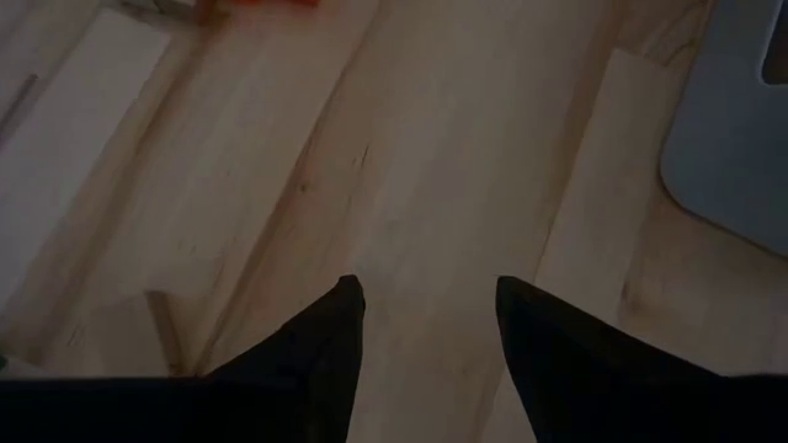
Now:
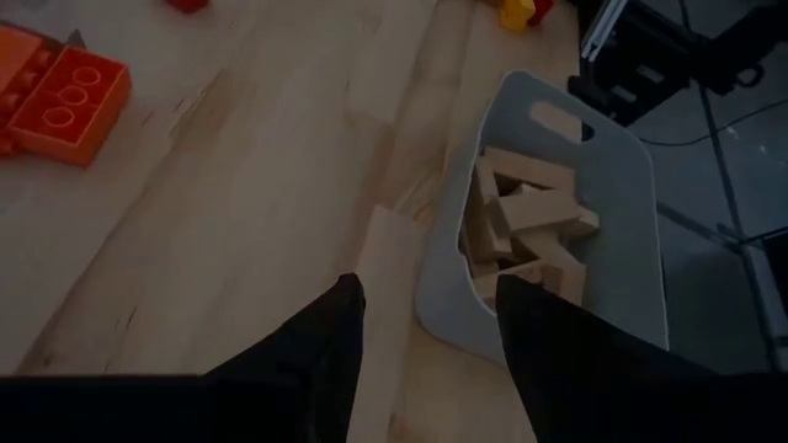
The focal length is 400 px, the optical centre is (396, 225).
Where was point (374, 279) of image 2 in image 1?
[612, 136]
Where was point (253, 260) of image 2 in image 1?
[477, 106]
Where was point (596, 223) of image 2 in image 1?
out of view
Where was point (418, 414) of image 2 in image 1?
[657, 290]
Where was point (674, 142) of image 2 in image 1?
out of view
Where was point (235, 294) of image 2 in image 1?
[460, 141]
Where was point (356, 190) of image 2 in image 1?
[592, 28]
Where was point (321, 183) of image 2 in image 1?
[551, 21]
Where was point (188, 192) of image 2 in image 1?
[410, 31]
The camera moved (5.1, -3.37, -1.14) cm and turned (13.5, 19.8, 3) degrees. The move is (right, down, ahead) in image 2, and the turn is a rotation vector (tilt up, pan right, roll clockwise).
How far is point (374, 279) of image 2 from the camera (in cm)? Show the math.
Match in image 1: (612, 136)
Lens distortion: small
Corrected for the turn = (612, 136) rotated by (-13.5, -19.8, -3) degrees = (451, 230)
Shift in x = 451 - 374 = 77 px
Pixels from centre = 451 - 396 = 55 px
Depth = (focal length * move right - pixels from centre * move ahead) / shift = (400 * 5.1 - 55 * (-1.14)) / 77 = (2040 - (-62.7)) / 77 = 2102.7 / 77 = 27.3 cm
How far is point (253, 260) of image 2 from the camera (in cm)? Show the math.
Match in image 1: (477, 106)
Lens distortion: small
Corrected for the turn = (477, 106) rotated by (-13.5, -19.8, -3) degrees = (333, 205)
Shift in x = 333 - 253 = 80 px
Pixels from centre = 333 - 396 = -63 px
Depth = (focal length * move right - pixels from centre * move ahead) / shift = (400 * 5.1 - (-63) * (-1.14)) / 80 = (2040 - 71.82) / 80 = 1968.18 / 80 = 24.6 cm
